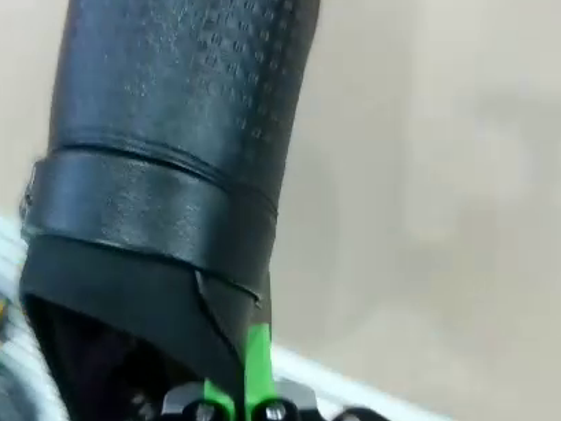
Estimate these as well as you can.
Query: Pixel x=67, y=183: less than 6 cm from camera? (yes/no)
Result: No
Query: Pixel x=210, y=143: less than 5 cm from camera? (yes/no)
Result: No
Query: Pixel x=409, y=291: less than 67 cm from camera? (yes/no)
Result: Yes
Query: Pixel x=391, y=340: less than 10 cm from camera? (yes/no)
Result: No
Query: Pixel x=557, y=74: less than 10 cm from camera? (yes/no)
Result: No
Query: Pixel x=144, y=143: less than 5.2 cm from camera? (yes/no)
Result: No
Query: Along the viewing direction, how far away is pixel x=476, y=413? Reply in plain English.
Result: Roughly 29.7 cm from the viewpoint.
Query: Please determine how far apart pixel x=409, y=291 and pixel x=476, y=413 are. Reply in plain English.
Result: Roughly 10.1 cm.
